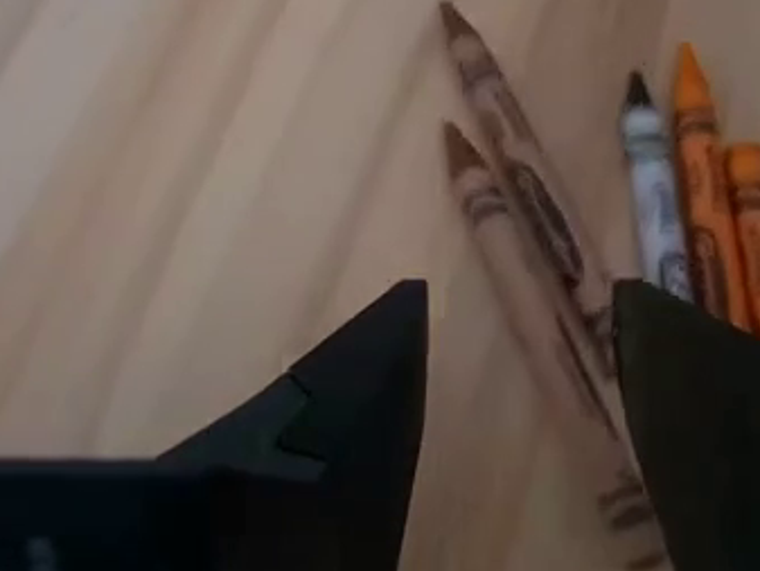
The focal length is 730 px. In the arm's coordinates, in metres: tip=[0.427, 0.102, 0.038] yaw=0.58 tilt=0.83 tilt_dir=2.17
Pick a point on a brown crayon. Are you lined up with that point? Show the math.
Brown crayon: at (535, 299)
Going straight down, the gripper lands at: (526, 371)
Error right in the image ≈ 0.003 m
Error up in the image ≈ 0.014 m
Image right, in the arm's axes = (cos(yaw), sin(yaw)) = (cos(0.58), sin(0.58)) = (0.836, 0.548)
Image up, in the arm's axes = (-sin(yaw), cos(yaw)) = (-0.548, 0.836)
Move = error right · image right + error up · image up = 0.003 · (0.836, 0.548) + 0.014 · (-0.548, 0.836) = (-0.005, 0.013) m
Target = tip + move = (0.427, 0.102) + (-0.005, 0.013) = (0.422, 0.115) m
Length of the move = √((-0.005)² + 0.013²) = 0.014 m
Lined up (within 0.02 m)? 0.014 < 0.02, so yes
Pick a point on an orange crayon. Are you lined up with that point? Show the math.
Orange crayon: at (716, 260)
Going straight down, the gripper lands at: (526, 371)
Error right in the image ≈ 0.037 m
Error up in the image ≈ 0.019 m
Image right, in the arm's axes = (cos(yaw), sin(yaw)) = (cos(0.58), sin(0.58)) = (0.836, 0.548)
Image up, in the arm's axes = (-sin(yaw), cos(yaw)) = (-0.548, 0.836)
Move = error right · image right + error up · image up = 0.037 · (0.836, 0.548) + 0.019 · (-0.548, 0.836) = (0.021, 0.036) m
Target = tip + move = (0.427, 0.102) + (0.021, 0.036) = (0.448, 0.138) m
Length of the move = √(0.021² + 0.036²) = 0.042 m
Lined up (within 0.02 m)? 0.042 ≥ 0.02, so no
